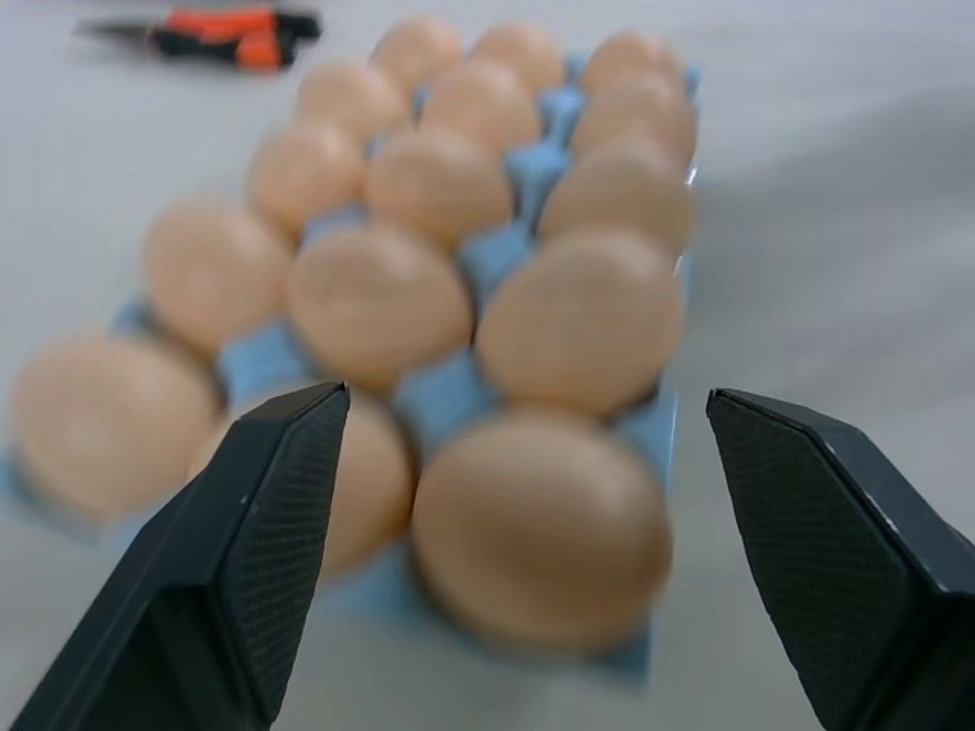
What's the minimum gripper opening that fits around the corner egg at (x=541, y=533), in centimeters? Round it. Just about 4 centimeters.
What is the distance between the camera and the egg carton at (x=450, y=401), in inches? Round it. Looks like 5 inches.
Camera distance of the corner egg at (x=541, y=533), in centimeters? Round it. 9 centimeters from the camera.
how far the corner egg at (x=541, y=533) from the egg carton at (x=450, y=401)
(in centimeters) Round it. It's about 4 centimeters.
